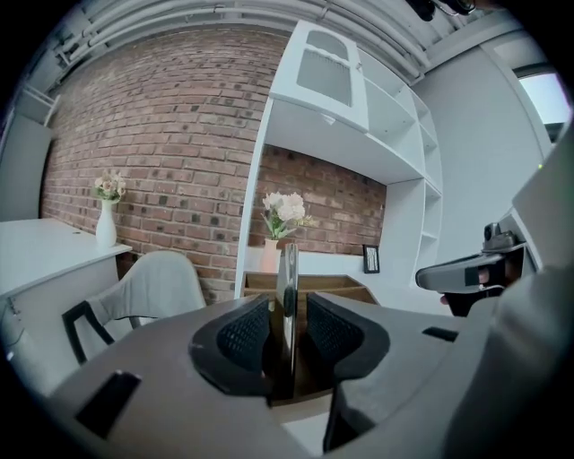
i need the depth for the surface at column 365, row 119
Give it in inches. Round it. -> Close to 12 inches.
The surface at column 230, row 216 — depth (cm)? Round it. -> Around 55 centimetres.
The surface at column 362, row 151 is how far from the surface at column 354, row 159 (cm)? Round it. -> I'd say 7 centimetres.
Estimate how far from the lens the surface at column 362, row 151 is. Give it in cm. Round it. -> About 43 centimetres.
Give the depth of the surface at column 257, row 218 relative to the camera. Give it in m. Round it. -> Estimated at 0.58 metres.
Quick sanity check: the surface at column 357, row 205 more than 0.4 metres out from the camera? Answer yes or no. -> yes
